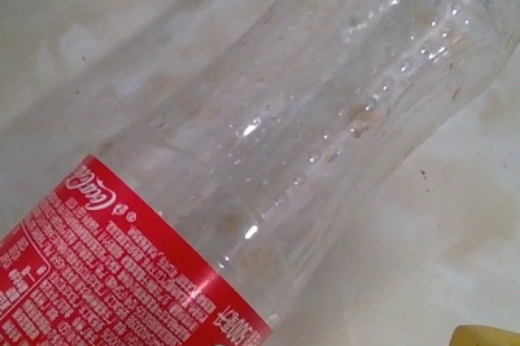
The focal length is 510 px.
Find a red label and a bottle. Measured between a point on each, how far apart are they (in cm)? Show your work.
Red label: at (113, 332), depth ≈ 9.2 cm
Bottle: at (129, 297), depth ≈ 9.4 cm
Difference in the image plane ≈ 0.6 cm
Depth difference = 9.4 - 9.2 = 0.2 cm
Distance = √(difference in the image plane² + depth difference²) = √(0.6² + 0.2²) = 0.6 cm
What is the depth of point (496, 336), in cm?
8.4
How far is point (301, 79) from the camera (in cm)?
17.5
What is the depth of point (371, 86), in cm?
17.2
